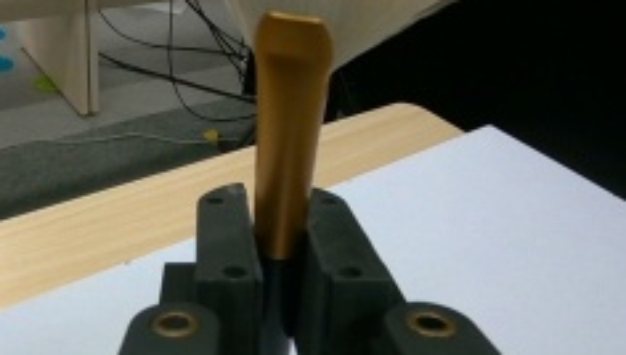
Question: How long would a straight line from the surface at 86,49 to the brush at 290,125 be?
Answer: 1640 mm

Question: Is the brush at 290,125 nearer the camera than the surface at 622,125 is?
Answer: yes

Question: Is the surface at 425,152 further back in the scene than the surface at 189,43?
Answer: no

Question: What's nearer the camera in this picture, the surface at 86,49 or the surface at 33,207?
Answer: the surface at 33,207

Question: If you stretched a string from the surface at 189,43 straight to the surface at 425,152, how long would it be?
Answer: 1846 mm

